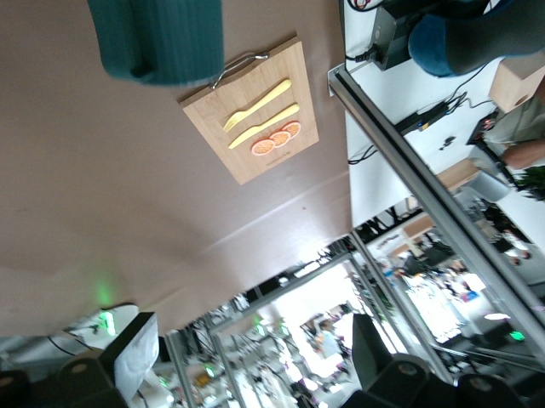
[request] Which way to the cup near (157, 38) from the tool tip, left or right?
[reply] Left
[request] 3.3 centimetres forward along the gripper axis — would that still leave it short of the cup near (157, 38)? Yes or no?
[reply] Yes
